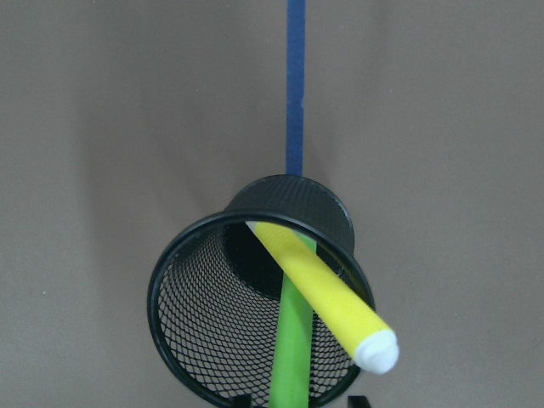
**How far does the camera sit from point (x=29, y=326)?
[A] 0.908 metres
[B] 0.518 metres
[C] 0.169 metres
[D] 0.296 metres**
D

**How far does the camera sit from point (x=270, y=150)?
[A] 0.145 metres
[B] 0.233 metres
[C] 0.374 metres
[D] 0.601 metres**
B

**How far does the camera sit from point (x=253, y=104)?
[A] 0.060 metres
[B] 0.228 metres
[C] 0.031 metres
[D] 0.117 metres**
B

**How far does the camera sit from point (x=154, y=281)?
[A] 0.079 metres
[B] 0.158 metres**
B

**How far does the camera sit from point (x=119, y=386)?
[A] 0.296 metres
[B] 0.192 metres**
A

